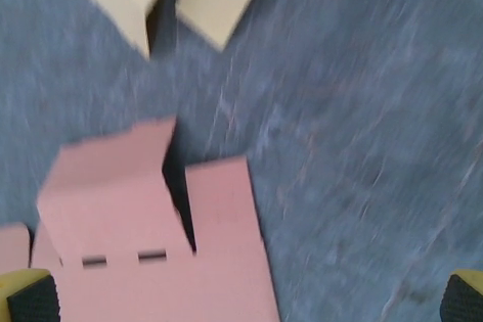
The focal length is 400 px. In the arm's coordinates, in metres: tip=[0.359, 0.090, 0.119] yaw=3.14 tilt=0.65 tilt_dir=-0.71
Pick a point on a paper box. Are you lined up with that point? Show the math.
Paper box: pixel (158, 313)
Where the gripper would land, going straight down: (364, 203)
Offset right in the image ≈ -0.114 m
Offset up in the image ≈ -0.074 m
Image right, in the arm's axes = (cos(yaw), sin(yaw)) = (cos(3.14), sin(3.14)) = (-1.000, 0.002)
Image up, in the arm's axes = (-sin(yaw), cos(yaw)) = (-0.002, -1.000)
Move = offset right × image right + offset up × image up = -0.114 × (-1.000, 0.002) + (-0.074) × (-0.002, -1.000) = (0.114, 0.074) m
New position = tip + move = (0.359, 0.090) + (0.114, 0.074) = (0.473, 0.164) m
Distance to move = √(0.114² + 0.074²) = 0.136 m
Lined up (within 0.02 m)? 0.136 ≥ 0.02, so no
